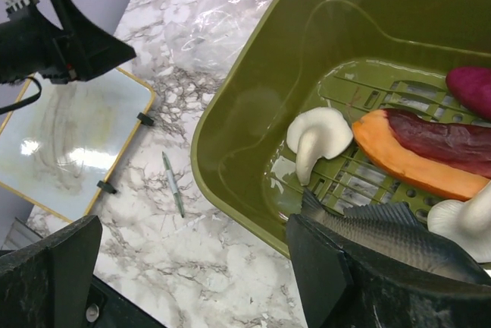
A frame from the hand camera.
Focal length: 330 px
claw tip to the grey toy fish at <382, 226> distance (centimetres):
25.4
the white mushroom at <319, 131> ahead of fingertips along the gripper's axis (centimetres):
21.2
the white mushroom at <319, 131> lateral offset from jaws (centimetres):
right by 14.1
